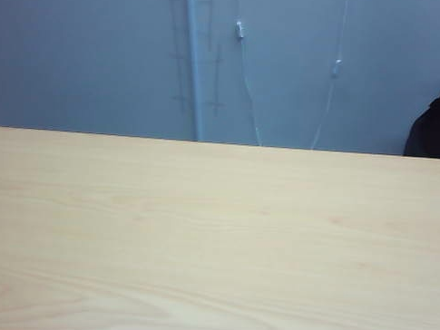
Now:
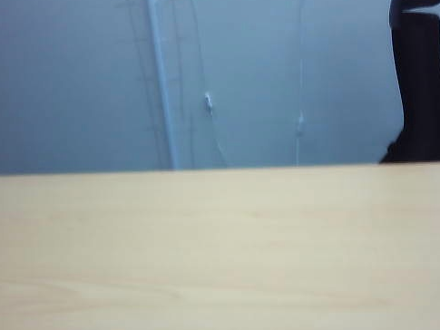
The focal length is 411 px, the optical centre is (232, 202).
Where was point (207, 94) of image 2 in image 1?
[238, 22]
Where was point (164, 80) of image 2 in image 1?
[193, 1]
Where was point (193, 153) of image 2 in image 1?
[217, 86]
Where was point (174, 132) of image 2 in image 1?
[199, 62]
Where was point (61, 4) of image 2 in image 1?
out of view
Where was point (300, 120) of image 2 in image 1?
[337, 61]
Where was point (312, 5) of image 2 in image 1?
out of view
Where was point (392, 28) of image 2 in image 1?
out of view
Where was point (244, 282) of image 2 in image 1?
[343, 318]
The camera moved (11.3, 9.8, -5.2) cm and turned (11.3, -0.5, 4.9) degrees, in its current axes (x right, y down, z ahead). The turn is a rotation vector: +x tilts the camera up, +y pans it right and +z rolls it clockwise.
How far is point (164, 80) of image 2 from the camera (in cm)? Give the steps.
In image 1: (193, 1)
Lens distortion: small
Without the rotation = (193, 1) rotated by (-11.3, 0.5, -4.9) degrees = (187, 97)
Disparity in x = 187 - 164 = 23 px
Pixels from centre = 187 - 232 = -45 px
Depth = (focal length * move right - pixels from centre * move ahead) / disparity = (411 * 11.3 - (-45) * (-5.2)) / 23 = (4644.3 - 234) / 23 = 4410.3 / 23 = 191.8 cm
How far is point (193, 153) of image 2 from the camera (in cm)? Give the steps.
In image 1: (217, 86)
Lens distortion: small
Without the rotation = (217, 86) rotated by (-11.3, 0.5, -4.9) degrees = (215, 171)
Disparity in x = 215 - 193 = 22 px
Pixels from centre = 215 - 232 = -17 px
Depth = (focal length * move right - pixels from centre * move ahead) / disparity = (411 * 11.3 - (-17) * (-5.2)) / 22 = (4644.3 - 88.4) / 22 = 4555.9 / 22 = 207.1 cm
